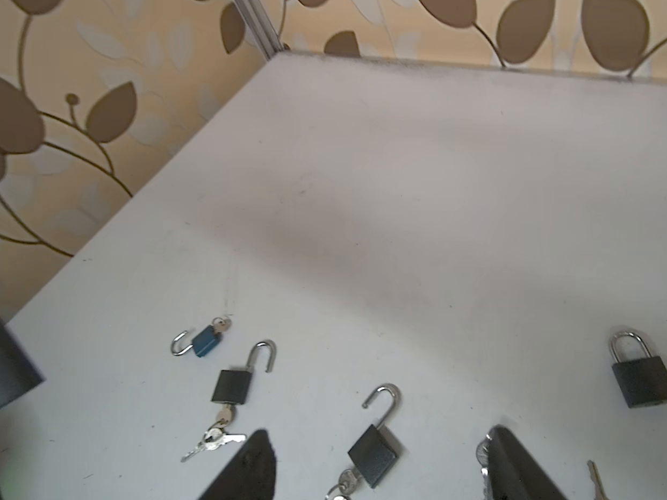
Knock the blue padlock @ (206, 339) into the black padlock @ (374, 456): which way does the black padlock @ (374, 456) go on camera, left or right?
right
After mirroring the image horizontally, which of the two has the smaller x coordinate, the black padlock @ (374, 456) or the blue padlock @ (206, 339)?
the black padlock
Suppose the image is mirrored top-to-bottom; is the blue padlock @ (206, 339) then positioned lower in it than the black padlock @ (374, 456)?
yes
